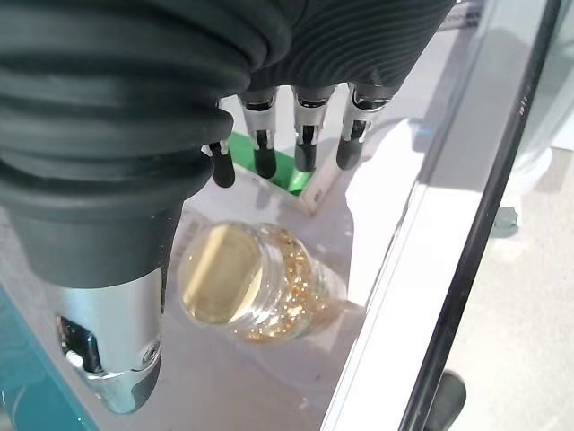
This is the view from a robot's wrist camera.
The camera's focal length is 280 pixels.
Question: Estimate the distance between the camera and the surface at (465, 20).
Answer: roughly 206 mm

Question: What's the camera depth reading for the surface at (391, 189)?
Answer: roughly 194 mm

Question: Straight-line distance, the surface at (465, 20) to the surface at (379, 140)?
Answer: roughly 110 mm

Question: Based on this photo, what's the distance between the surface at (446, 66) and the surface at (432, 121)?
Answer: roughly 46 mm

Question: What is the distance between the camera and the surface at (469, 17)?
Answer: roughly 204 mm

